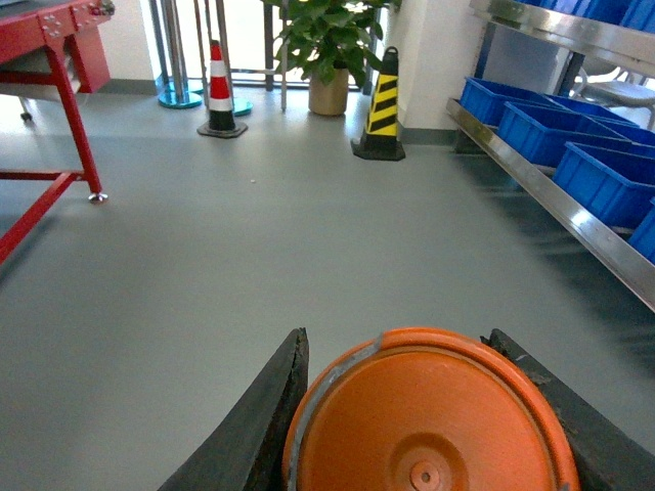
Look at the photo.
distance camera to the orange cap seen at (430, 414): 65 millimeters
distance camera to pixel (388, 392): 66 millimeters
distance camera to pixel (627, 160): 1741 millimeters
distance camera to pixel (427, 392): 66 millimeters
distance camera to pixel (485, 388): 64 millimeters
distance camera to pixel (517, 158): 1913 millimeters
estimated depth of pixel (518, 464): 60 millimeters
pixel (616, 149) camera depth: 1914 millimeters
